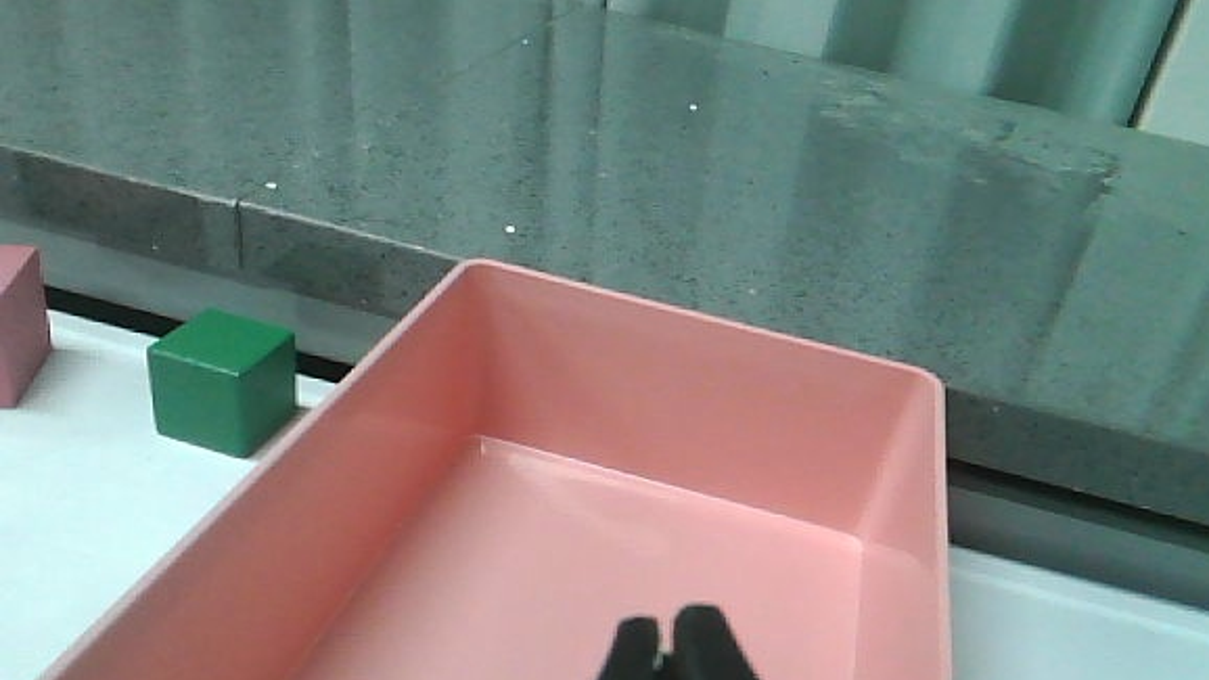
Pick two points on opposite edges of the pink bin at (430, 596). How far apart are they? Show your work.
Physical size: about 26.7 cm
Endpoints: (119, 606), (944, 580)
Size in the image = sqrt((944 - 119)^2 + (606 - 580)^2) = 825 px
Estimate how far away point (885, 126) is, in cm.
88.2
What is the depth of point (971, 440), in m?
0.512
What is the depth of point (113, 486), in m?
0.481
